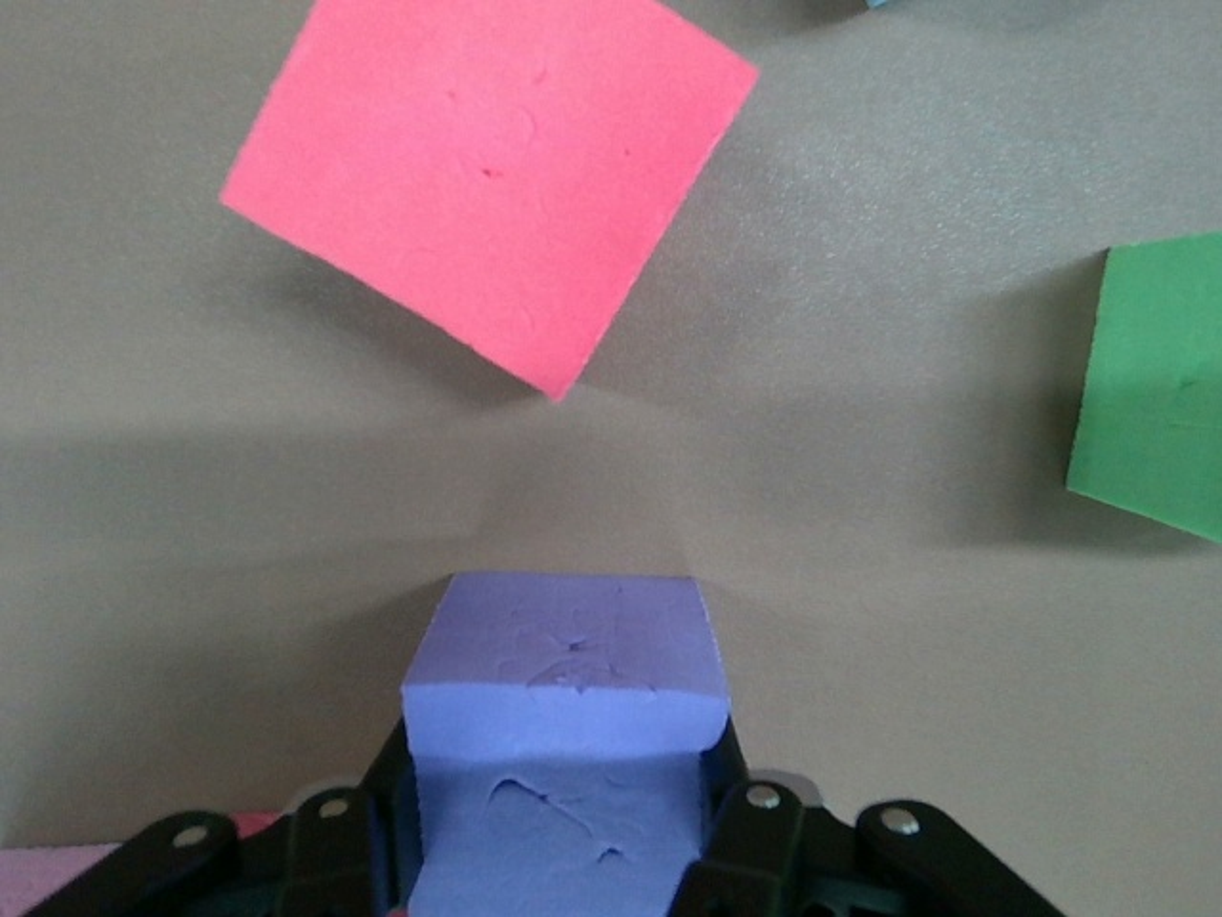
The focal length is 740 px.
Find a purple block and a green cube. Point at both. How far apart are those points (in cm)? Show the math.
Purple block: pixel (564, 726), depth ≈ 12.8 cm
Green cube: pixel (1156, 392), depth ≈ 15.5 cm
Offset in the image plane ≈ 13.7 cm
Depth offset = 15.5 − 12.8 = 2.7 cm
Total distance = √(offset in the image plane² + depth offset²) = √(13.7² + 2.7²) = 14.0 cm
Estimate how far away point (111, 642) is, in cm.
18.5
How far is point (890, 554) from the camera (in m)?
0.186
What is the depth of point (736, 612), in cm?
18.7
